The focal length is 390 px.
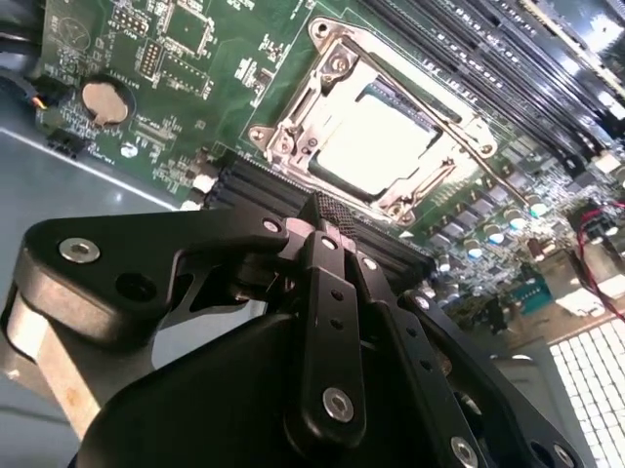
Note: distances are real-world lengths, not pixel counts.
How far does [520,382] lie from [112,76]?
270mm

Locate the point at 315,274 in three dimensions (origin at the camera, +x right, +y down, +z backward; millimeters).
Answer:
(1, 10, -97)

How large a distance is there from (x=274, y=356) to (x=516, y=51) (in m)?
0.15

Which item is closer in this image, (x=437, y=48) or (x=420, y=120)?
(x=437, y=48)

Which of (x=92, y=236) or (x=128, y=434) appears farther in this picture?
(x=92, y=236)

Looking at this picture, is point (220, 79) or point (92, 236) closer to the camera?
point (92, 236)

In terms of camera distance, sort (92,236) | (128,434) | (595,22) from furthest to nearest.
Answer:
(595,22)
(92,236)
(128,434)

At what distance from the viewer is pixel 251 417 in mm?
62

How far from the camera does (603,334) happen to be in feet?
0.70

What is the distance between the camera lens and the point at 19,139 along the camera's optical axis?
188 millimetres

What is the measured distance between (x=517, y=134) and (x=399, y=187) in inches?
2.28

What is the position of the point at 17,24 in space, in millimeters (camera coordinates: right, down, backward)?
(-132, -94, -171)

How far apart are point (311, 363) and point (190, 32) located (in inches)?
5.70

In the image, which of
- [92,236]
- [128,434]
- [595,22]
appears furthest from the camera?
[595,22]

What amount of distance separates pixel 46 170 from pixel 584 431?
30.5 centimetres

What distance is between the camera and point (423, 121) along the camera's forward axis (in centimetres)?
17.1

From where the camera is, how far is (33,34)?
0.17m

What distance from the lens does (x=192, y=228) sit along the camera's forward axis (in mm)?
93

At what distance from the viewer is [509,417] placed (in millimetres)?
83

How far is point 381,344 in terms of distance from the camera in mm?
90

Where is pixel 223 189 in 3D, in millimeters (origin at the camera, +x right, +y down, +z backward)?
(-46, -23, -201)

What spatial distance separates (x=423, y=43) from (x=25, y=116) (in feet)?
0.64

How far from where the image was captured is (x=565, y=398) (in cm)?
21.4
